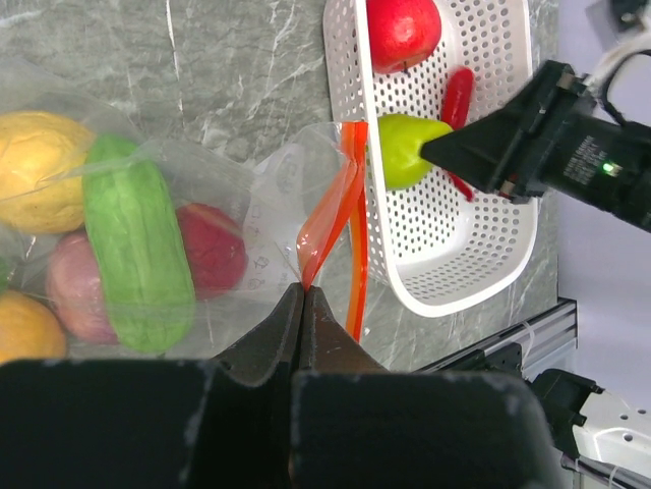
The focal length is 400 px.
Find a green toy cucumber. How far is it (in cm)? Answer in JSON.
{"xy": [132, 224], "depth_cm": 20.8}
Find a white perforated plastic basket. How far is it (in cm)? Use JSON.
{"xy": [446, 252], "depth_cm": 50.1}
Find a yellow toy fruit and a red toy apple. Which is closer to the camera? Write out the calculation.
Yellow toy fruit: pixel (44, 145), depth ≈ 21.7 cm
Red toy apple: pixel (403, 25), depth ≈ 34.8 cm
Compare the depths: 21.7 < 34.8
Answer: yellow toy fruit
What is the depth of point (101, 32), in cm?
28.2
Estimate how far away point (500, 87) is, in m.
0.454
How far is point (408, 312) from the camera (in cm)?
48.3
